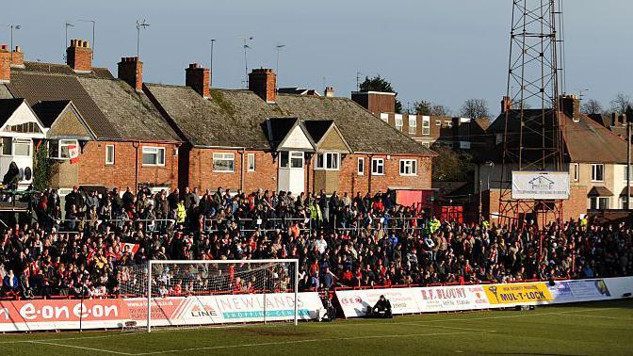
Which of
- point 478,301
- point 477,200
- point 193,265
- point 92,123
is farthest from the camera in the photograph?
point 477,200

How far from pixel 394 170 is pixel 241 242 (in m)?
31.9

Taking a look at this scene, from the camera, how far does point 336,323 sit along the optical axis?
39.6 meters

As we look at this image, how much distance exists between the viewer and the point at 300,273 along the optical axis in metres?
42.1

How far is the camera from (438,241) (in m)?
50.3

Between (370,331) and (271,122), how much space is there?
32.8 m

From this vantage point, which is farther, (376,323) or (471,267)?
(471,267)

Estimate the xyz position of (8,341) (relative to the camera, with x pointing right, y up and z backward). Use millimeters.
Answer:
(-8271, -4382, -30453)

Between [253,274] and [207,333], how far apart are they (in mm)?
5250

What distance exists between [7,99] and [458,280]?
22892 millimetres

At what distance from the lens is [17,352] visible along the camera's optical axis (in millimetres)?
27781

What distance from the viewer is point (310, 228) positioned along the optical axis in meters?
49.0

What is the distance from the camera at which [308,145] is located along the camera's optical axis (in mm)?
66688

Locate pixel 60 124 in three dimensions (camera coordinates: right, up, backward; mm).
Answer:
(-12405, 2581, -55094)

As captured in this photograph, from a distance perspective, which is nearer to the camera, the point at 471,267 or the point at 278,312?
the point at 278,312

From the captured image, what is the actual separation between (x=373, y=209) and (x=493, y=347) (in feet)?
68.4

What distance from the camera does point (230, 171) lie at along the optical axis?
65.0 metres

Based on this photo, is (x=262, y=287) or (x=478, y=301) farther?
(x=478, y=301)

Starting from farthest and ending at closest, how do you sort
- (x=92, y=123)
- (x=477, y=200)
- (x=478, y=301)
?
(x=477, y=200) → (x=92, y=123) → (x=478, y=301)

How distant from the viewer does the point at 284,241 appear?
148ft

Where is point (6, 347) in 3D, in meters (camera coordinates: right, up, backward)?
(-7.91, -4.31, -28.94)

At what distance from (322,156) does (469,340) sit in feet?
112

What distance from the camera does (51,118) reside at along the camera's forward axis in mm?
55000
